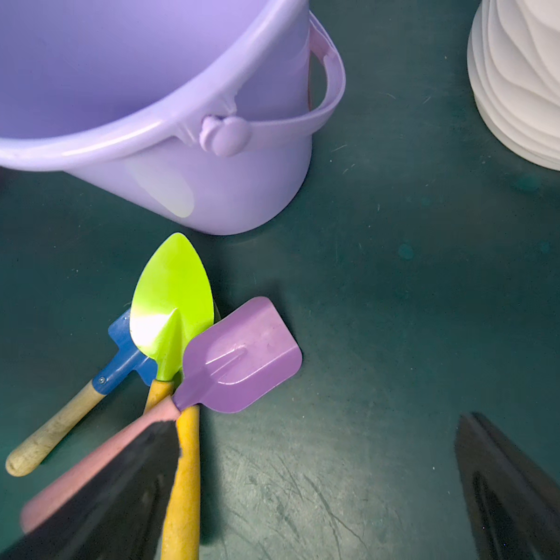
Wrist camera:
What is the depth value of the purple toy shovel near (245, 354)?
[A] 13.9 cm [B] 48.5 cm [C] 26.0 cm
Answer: C
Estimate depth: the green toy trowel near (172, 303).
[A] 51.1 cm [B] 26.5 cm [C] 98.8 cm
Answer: B
